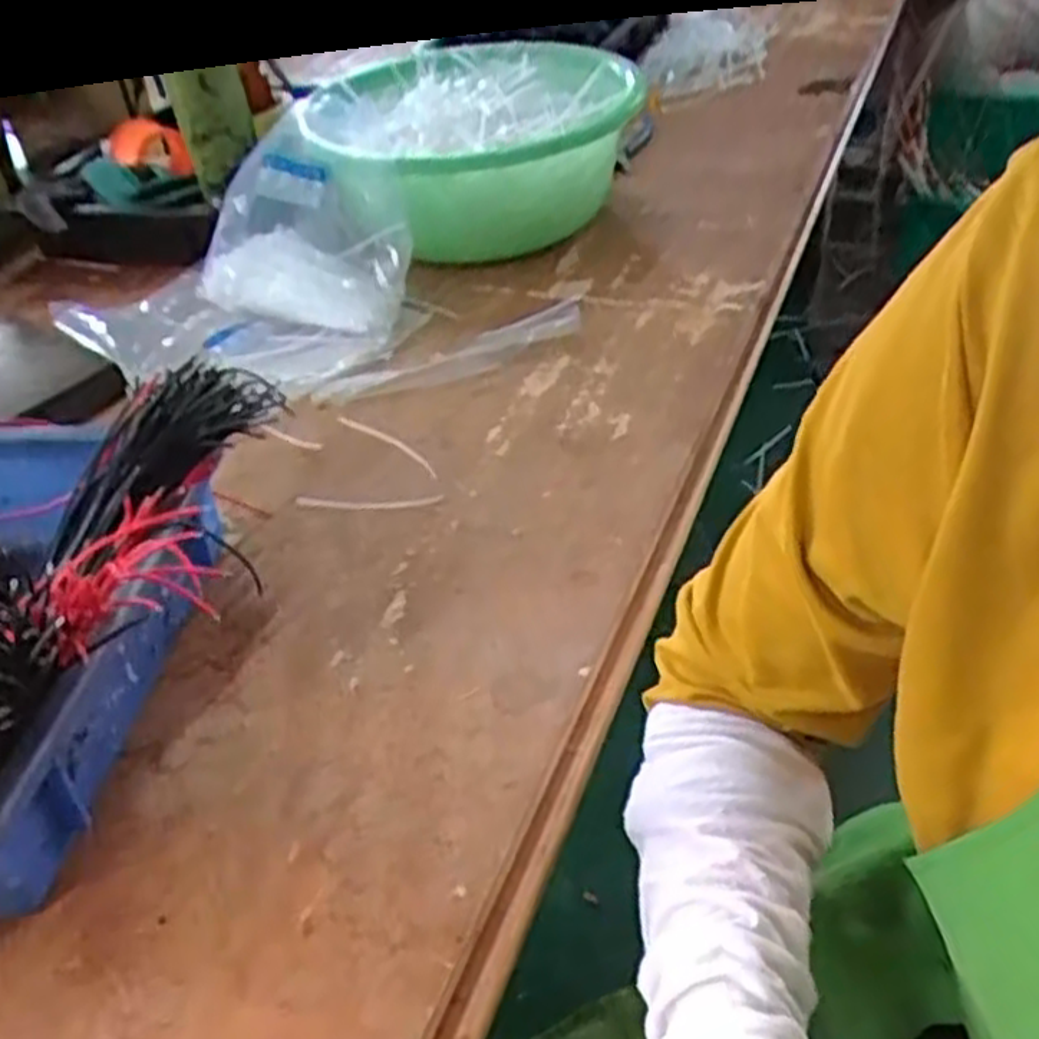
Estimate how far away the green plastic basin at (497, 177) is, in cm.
95.8
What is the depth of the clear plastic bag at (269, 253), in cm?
81.7
